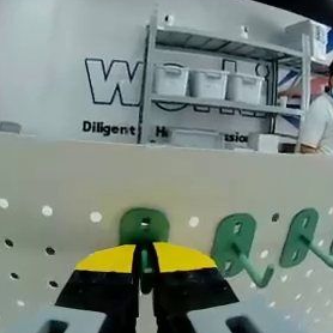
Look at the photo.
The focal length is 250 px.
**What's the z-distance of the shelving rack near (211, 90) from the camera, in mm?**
1980 mm

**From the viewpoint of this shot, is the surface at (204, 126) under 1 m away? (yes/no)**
no

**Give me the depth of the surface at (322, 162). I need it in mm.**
140 mm

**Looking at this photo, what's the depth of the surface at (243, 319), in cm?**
6.0 cm

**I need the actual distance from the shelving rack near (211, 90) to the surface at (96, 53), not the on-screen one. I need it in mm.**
1201 mm

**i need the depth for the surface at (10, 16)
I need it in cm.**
182.5 cm

